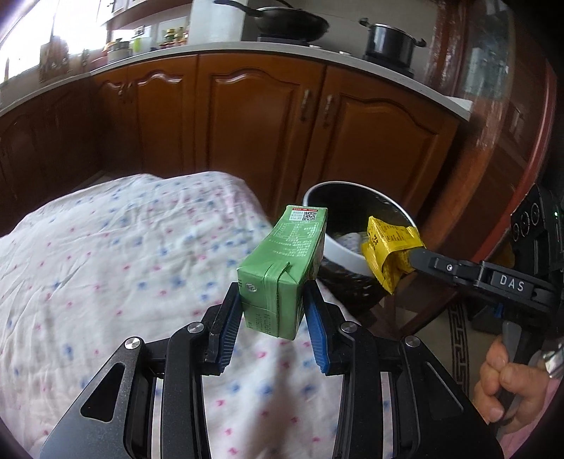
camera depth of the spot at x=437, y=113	427 millimeters
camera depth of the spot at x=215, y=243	258 millimeters
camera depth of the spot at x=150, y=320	173 millimeters
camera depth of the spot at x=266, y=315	107 millimeters
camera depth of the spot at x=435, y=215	618 millimeters
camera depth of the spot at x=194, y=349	64 millimeters
